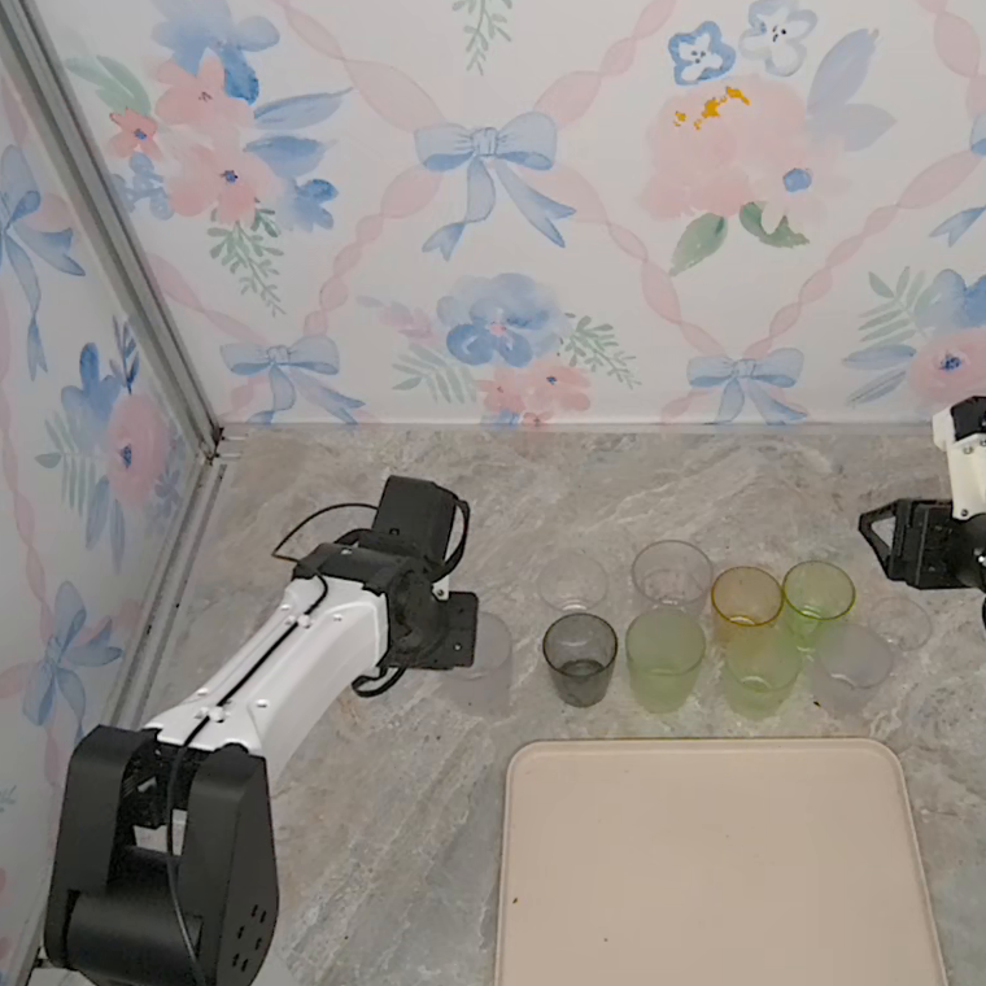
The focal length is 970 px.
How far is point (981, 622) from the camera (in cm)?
73.6
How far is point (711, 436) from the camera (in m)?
1.25
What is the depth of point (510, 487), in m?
1.20
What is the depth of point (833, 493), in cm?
118.8
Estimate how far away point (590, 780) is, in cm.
95.9
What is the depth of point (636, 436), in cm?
124.7
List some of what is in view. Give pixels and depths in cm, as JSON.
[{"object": "grey smoked plastic cup", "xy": [580, 654], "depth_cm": 104.2}, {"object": "beige plastic tray", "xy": [657, 890], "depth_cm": 86.9}]
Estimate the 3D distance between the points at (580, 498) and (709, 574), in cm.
24.7
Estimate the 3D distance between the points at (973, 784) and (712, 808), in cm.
25.8
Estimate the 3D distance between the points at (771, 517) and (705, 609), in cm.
21.2
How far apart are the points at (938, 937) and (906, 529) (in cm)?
36.8
